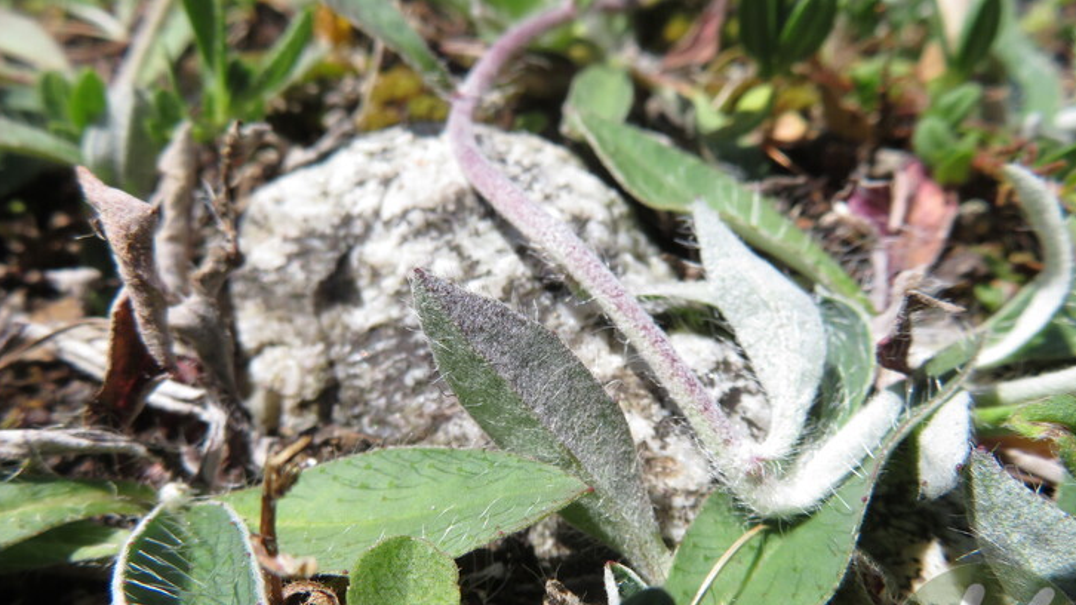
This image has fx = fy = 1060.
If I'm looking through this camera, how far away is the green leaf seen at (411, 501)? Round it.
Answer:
about 4 in
